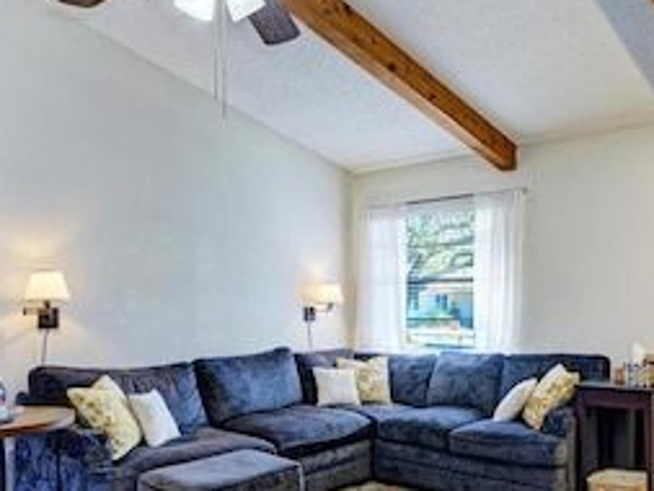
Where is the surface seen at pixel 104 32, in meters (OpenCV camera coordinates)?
(-1.38, -1.32, 4.44)

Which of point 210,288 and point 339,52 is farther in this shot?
point 210,288

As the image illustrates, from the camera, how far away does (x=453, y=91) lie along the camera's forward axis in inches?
174

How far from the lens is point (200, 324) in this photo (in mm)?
4867

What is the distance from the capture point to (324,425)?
428cm

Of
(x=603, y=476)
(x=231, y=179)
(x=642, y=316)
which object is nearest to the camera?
(x=603, y=476)

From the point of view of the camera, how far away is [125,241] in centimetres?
449

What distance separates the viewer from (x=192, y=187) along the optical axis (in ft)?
16.0

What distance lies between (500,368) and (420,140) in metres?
1.89

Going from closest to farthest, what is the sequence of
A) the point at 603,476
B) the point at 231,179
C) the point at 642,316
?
the point at 603,476 < the point at 642,316 < the point at 231,179

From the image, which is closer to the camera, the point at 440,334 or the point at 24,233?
the point at 24,233

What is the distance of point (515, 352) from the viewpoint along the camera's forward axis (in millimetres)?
4916

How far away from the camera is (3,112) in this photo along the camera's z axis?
4011mm

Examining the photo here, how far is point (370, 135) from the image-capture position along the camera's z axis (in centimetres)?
534

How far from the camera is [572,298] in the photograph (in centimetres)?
471

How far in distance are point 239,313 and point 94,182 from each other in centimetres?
144

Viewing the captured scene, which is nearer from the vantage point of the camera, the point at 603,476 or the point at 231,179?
the point at 603,476

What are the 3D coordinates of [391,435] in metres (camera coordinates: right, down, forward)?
(0.45, 1.29, 4.37)

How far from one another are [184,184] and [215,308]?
0.92 meters

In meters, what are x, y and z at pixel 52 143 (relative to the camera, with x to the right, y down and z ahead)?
(-1.62, -0.59, 4.19)

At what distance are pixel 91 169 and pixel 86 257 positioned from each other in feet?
1.81

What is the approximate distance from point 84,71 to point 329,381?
8.75 feet

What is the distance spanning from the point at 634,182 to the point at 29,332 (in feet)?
13.0
